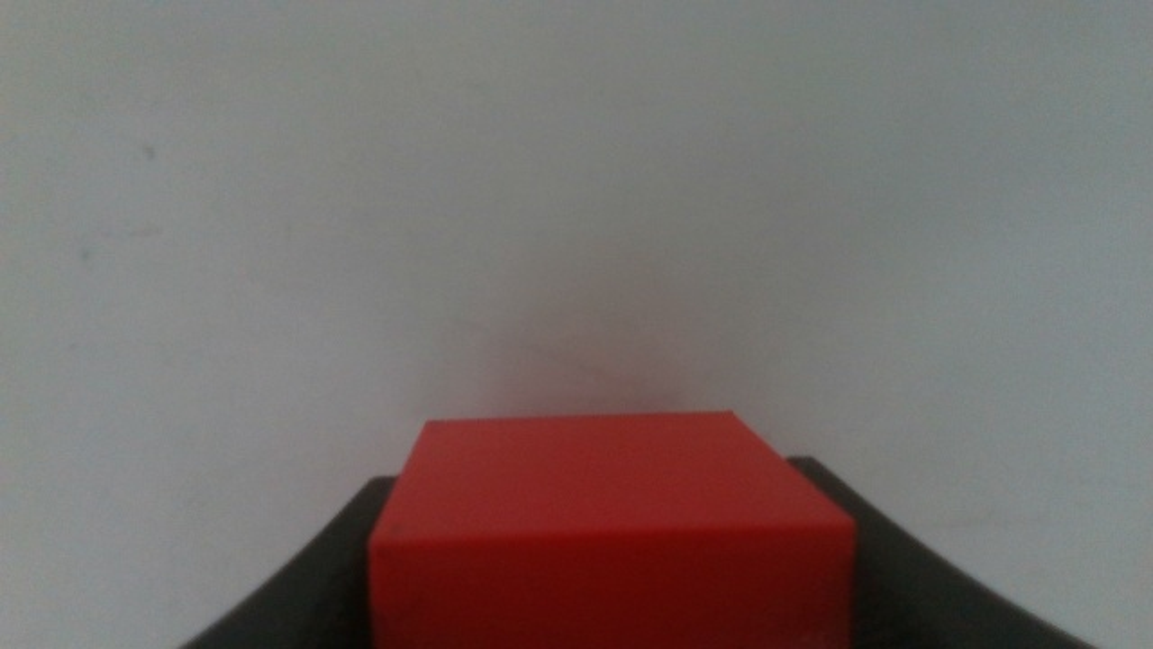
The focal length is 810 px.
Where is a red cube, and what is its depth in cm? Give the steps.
Position in the image: (626, 530)
Opposite edges: (373, 530), (853, 530)
Apparent span = 853 - 373 = 480 px
Actual span ≈ 5.4 cm
Distance = focal length * actual span / apparent span = 810 * 5.4 / 480 = 9.1 cm
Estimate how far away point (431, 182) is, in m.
0.14
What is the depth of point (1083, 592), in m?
0.17
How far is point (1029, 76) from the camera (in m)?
0.16
